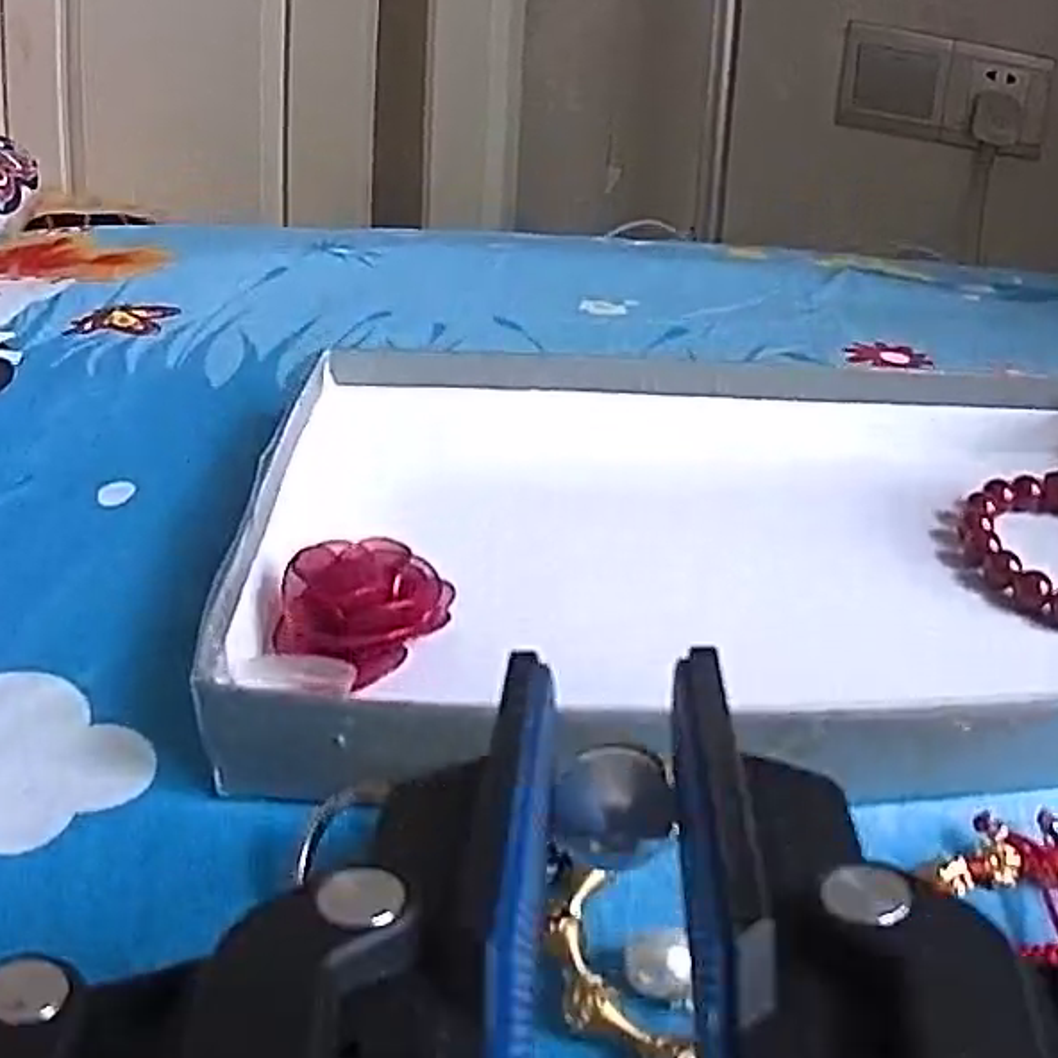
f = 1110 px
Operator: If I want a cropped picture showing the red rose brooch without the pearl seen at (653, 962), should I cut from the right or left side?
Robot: right
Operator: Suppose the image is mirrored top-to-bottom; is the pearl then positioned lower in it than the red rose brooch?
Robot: no
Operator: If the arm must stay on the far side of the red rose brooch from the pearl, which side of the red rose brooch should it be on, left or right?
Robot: left
